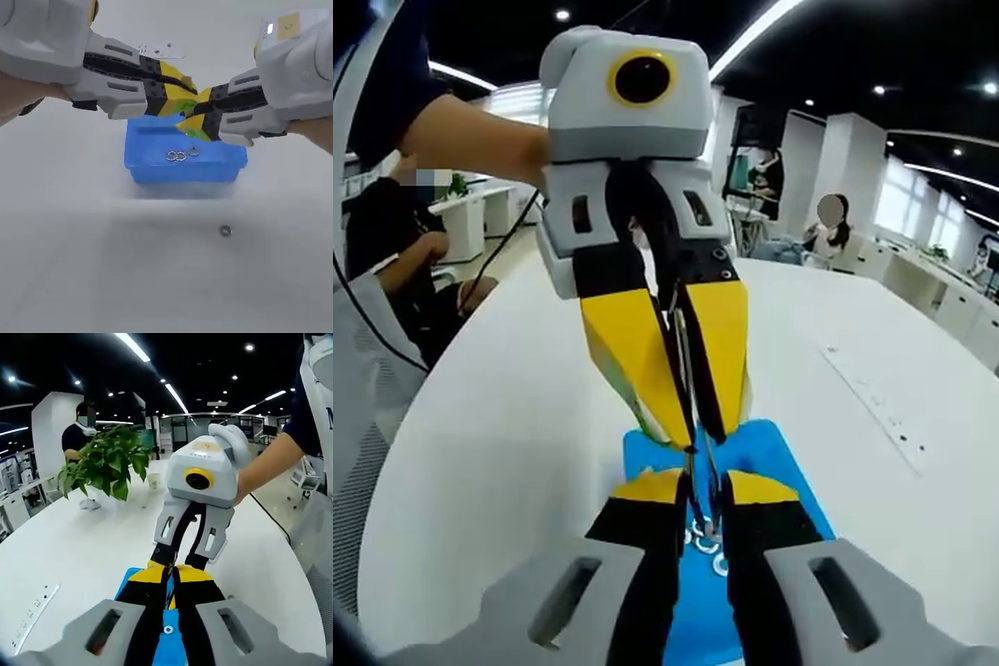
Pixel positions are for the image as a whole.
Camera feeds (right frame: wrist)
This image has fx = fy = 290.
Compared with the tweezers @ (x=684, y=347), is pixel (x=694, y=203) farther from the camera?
Yes.
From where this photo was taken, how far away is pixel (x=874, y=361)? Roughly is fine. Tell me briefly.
About 41 centimeters.
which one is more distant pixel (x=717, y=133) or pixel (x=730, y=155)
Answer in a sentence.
My answer is pixel (x=717, y=133).
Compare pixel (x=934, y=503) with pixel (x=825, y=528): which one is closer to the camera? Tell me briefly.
Going with pixel (x=825, y=528).
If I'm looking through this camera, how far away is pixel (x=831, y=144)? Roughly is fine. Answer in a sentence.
That's 309 centimeters.
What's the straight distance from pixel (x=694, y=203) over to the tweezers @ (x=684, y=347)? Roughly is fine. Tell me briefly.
About 7 centimeters, straight-line.
